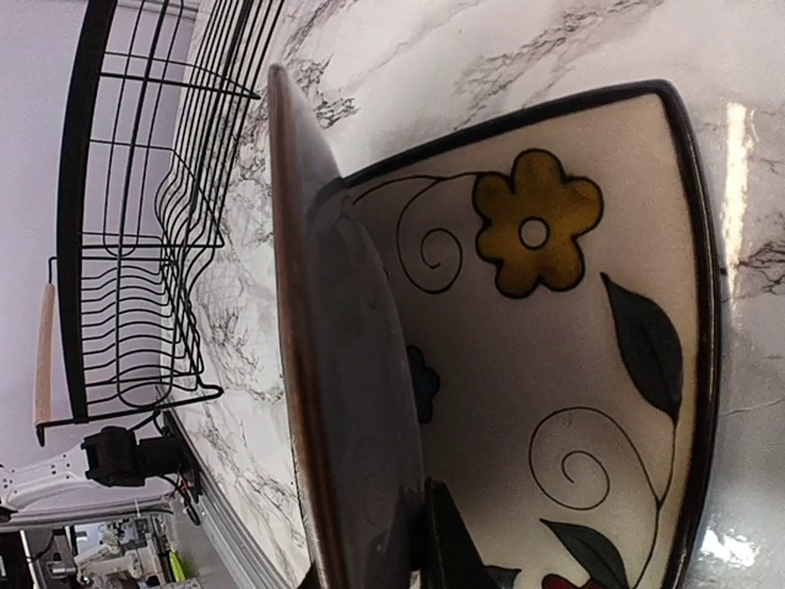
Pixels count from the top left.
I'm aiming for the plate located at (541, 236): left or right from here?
right

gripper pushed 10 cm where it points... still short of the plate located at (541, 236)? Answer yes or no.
No.

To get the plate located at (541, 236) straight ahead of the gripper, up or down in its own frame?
Up.

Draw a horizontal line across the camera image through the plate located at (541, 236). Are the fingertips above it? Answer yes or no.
No.

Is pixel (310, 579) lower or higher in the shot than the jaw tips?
Lower.

